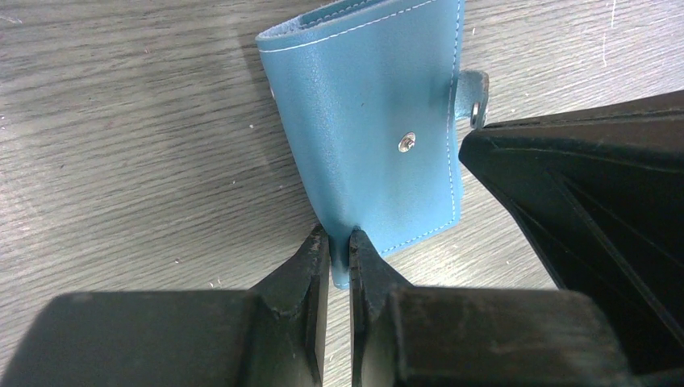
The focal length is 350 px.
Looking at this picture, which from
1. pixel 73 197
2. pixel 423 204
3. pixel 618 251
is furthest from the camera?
pixel 423 204

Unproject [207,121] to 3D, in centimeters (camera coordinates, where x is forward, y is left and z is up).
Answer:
(11.5, 4.4, 2.5)

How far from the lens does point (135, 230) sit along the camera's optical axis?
0.116 metres

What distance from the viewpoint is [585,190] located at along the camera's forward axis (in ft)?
0.284

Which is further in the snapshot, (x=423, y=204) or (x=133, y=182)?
(x=423, y=204)

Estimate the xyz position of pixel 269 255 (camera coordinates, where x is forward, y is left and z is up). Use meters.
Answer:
(0.143, 0.030, -0.024)

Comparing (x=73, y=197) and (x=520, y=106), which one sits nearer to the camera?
(x=73, y=197)

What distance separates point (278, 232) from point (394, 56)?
79mm

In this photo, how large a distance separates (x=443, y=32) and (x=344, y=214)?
0.072m

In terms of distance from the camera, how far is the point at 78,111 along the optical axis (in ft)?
0.322

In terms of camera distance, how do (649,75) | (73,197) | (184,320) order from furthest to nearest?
(649,75) > (73,197) > (184,320)

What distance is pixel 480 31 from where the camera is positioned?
15.4cm

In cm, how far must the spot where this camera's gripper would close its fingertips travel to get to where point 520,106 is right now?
12.1

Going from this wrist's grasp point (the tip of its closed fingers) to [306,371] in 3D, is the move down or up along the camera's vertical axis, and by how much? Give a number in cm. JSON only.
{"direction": "down", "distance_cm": 2.1}

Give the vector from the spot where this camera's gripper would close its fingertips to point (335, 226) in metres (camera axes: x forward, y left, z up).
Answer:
(-0.015, 0.000, 0.006)

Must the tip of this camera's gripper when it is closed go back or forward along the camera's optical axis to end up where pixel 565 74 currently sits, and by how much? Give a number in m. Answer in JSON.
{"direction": "forward", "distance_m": 0.042}

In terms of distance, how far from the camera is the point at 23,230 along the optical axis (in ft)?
0.333

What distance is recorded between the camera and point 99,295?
0.034m

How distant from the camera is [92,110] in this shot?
9.9cm

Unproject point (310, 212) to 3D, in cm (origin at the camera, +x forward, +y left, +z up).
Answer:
(14.6, 1.3, -0.7)

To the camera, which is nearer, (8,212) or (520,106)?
(8,212)

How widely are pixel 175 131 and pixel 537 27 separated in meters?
0.172

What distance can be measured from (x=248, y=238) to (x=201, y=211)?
2.1 centimetres

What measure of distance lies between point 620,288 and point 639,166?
38 millimetres

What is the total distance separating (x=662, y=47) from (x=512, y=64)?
143 mm

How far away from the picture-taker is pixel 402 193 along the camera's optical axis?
145mm

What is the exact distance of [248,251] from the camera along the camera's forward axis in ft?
0.452
